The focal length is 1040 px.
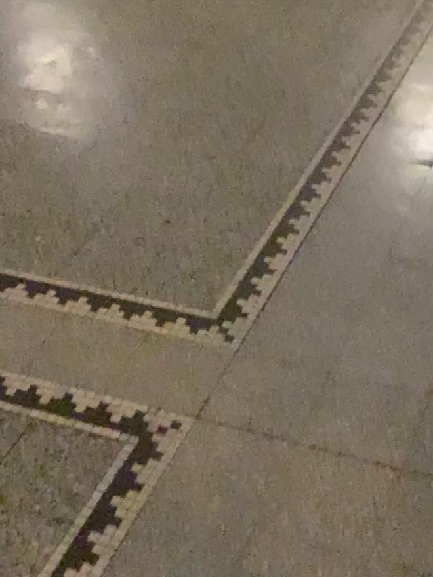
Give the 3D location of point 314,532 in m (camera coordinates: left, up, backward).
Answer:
(-0.16, -0.41, -1.75)

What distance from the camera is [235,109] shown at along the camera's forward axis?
2935 millimetres

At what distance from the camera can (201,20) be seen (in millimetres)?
3441

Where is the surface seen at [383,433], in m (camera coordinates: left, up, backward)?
(-0.31, -0.27, -1.91)

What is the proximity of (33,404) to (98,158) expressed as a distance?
0.92 m

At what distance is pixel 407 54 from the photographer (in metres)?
3.12

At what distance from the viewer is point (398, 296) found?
2218 mm

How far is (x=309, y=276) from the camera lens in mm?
2292

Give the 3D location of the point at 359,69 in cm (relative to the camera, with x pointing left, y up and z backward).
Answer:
(-42, 65, -307)

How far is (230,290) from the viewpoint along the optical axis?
7.46ft

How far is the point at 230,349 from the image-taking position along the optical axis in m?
2.12

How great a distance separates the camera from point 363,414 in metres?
1.96

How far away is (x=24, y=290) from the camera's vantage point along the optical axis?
2.34 metres
